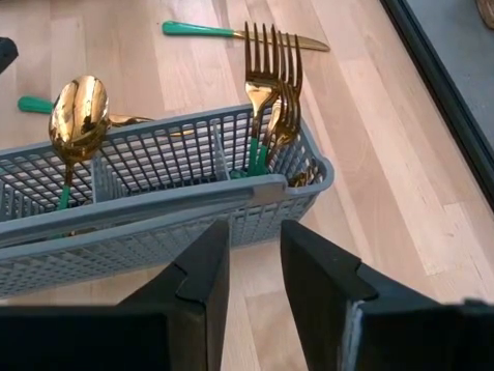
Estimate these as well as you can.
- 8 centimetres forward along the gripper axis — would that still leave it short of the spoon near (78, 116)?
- Yes.
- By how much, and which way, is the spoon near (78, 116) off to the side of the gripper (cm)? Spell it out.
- Left: twelve centimetres.
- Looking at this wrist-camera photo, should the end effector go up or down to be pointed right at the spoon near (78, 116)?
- Up.
